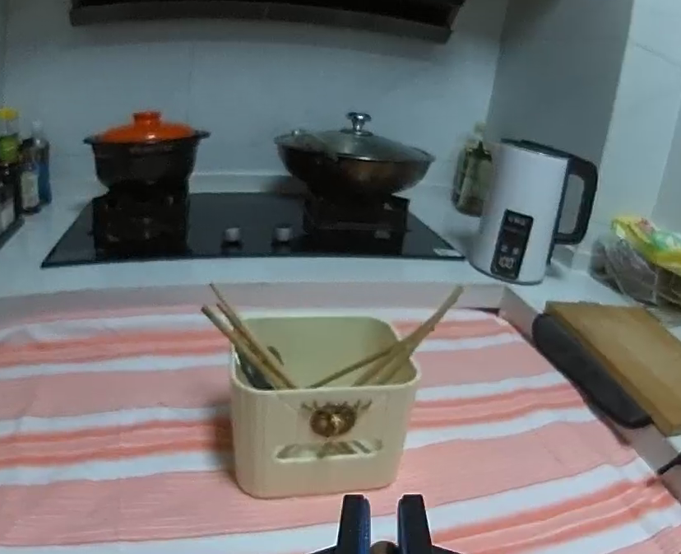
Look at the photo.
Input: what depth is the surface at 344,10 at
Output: about 41.9 inches
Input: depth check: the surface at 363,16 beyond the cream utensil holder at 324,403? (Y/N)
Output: Y
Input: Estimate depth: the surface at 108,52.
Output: about 41.4 inches
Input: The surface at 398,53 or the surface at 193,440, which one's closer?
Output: the surface at 193,440
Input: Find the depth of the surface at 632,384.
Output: about 21.6 inches
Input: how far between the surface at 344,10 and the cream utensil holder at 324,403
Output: about 38.6 inches
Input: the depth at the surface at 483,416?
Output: about 22.9 inches
